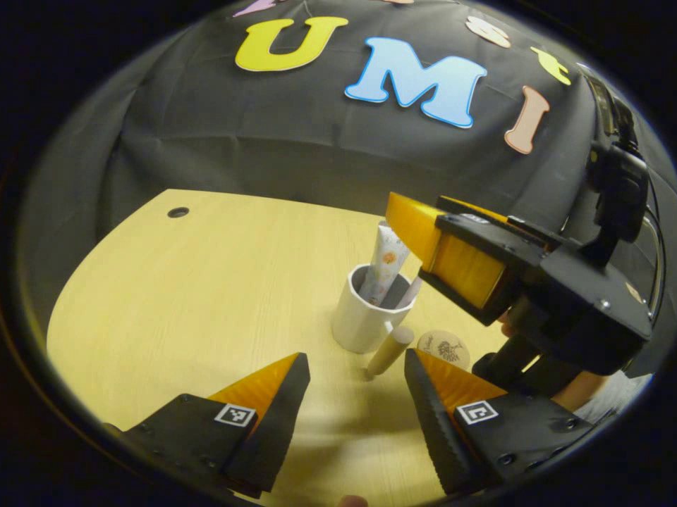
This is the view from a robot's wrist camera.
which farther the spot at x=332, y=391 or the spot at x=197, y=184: spot at x=197, y=184
